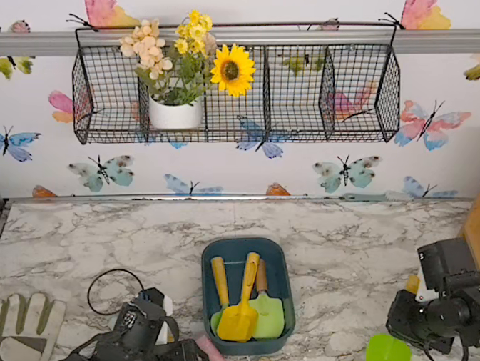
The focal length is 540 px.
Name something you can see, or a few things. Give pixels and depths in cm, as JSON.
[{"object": "sunflower bouquet white pot", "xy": [175, 65], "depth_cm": 87.9}]
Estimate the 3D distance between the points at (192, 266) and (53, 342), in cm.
30.9
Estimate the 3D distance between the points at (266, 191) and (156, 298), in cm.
56.7
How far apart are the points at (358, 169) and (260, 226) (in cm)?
25.7
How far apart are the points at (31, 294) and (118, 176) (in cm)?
34.3
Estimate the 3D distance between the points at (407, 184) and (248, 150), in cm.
38.2
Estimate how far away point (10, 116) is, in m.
1.101
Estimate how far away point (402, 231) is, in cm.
117.9
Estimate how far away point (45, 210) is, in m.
1.232
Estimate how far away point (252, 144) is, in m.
1.171
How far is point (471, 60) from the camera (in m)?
1.006
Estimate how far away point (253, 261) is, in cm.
107.6
